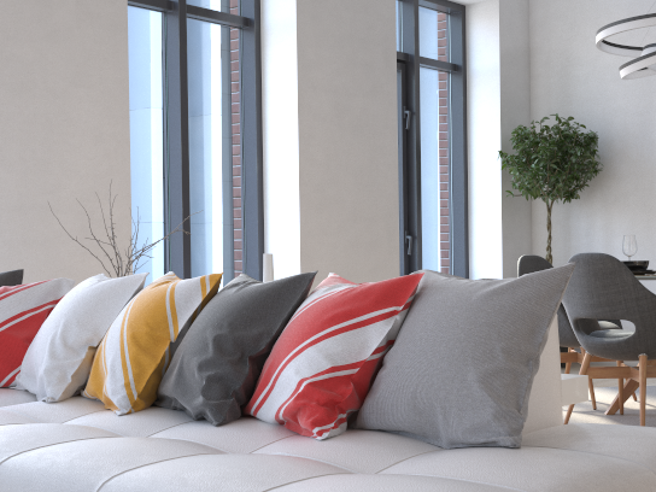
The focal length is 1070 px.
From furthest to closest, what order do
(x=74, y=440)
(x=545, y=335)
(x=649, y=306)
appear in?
1. (x=649, y=306)
2. (x=74, y=440)
3. (x=545, y=335)

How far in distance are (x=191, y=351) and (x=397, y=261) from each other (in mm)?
4781

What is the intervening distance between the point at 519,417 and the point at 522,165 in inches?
240

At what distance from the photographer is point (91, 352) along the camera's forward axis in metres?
3.47

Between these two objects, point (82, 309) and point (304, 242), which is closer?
point (82, 309)

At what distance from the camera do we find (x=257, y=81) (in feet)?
23.9

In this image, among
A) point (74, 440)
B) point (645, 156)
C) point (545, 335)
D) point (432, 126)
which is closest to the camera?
point (545, 335)

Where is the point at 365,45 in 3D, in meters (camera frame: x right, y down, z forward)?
(0.27, -1.40, 7.55)

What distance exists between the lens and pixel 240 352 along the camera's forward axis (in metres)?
2.95

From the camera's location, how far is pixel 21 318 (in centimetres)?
393

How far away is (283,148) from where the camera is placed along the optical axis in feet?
23.4

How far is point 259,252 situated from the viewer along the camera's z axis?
23.8 feet

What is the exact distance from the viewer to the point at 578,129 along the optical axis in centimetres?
870

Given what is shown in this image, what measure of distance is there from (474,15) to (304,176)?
2.70 metres

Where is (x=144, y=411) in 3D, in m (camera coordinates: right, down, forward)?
(-0.53, 0.48, 3.13)

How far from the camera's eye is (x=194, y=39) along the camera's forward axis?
7060mm

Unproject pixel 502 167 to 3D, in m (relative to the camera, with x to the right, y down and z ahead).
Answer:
(1.39, -0.63, 8.49)

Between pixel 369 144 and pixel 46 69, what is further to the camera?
pixel 369 144

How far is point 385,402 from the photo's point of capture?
2.61 meters

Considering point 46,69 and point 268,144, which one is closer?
point 46,69

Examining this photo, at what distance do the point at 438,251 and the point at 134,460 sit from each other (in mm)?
6554

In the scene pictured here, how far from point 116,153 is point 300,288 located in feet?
10.9

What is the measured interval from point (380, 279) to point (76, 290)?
4114 millimetres
